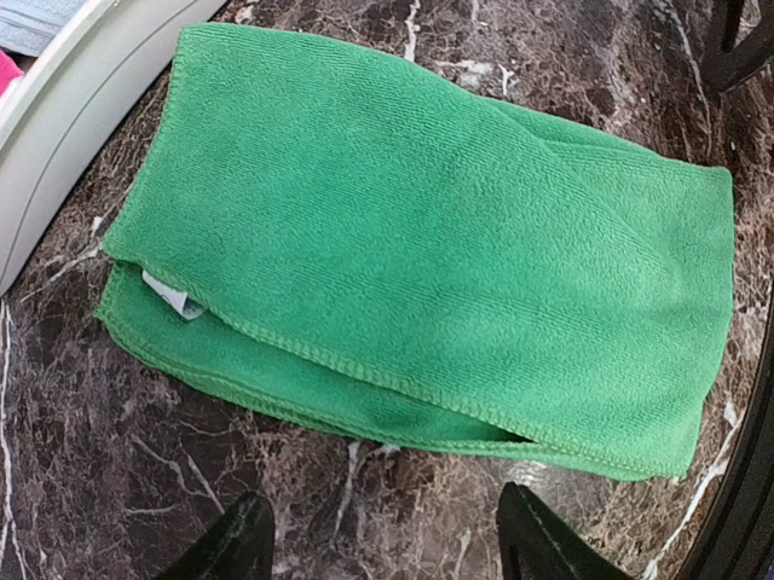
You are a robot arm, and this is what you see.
Input: Find the left/right offset of the towel at <433, 266> relative to the tips of the gripper.
Output: Right by 0.7 inches
Input: What forward advance puts the fingertips level with the towel at <433, 266>?
A: 1.5 inches
B: 3.2 inches
Output: B
